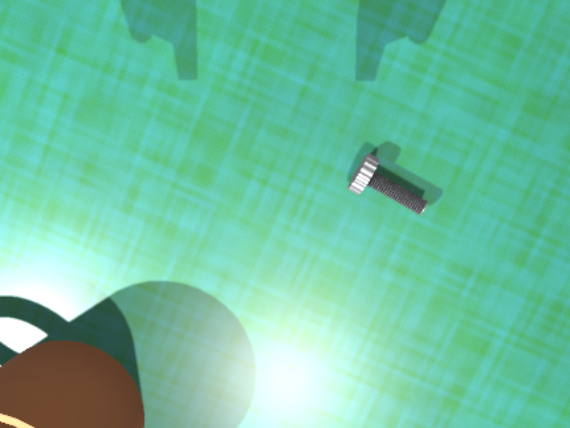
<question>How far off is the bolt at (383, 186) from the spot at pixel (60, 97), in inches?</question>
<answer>I get 6.3 in.</answer>
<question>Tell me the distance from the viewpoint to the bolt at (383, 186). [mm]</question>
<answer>I'd say 289 mm.</answer>
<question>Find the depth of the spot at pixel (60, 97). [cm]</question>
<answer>30.1 cm.</answer>
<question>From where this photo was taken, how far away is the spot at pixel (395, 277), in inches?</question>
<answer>12.0 in or so.</answer>
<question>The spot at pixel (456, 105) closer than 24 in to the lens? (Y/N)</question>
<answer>Y</answer>
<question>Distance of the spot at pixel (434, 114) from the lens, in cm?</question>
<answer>That's 29.8 cm.</answer>
